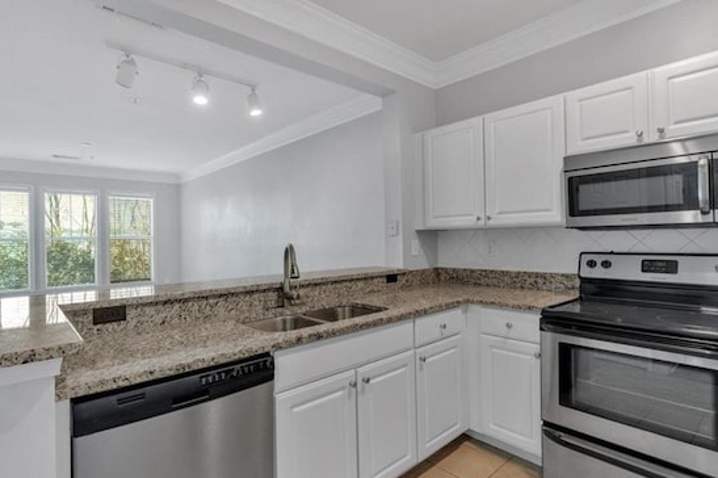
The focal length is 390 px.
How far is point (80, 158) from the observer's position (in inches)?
243

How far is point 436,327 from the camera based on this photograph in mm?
2178

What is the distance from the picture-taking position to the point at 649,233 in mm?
2245

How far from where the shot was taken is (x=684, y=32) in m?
2.15

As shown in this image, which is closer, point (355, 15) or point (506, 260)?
point (355, 15)

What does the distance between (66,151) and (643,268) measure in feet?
23.3

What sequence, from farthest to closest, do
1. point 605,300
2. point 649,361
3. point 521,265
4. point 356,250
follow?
1. point 356,250
2. point 521,265
3. point 605,300
4. point 649,361

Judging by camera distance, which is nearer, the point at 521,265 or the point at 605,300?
the point at 605,300

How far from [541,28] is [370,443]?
2.69 meters

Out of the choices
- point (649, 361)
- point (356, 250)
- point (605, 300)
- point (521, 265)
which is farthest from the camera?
point (356, 250)

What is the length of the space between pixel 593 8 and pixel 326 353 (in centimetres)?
251

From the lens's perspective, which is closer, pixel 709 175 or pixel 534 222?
pixel 709 175

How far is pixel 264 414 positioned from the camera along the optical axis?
142 centimetres

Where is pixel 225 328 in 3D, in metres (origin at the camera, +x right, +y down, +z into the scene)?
(-0.58, 0.39, 1.67)

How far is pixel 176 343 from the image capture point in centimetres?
144

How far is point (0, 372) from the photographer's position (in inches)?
35.2

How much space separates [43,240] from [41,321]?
697 centimetres

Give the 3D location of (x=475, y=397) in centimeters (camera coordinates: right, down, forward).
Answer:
(69, 94, 237)

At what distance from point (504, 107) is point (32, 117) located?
485cm

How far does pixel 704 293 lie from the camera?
1956 mm

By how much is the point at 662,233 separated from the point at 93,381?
2.67 meters

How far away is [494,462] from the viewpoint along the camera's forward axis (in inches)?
89.0

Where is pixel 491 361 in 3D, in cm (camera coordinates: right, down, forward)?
(76, 70, 229)
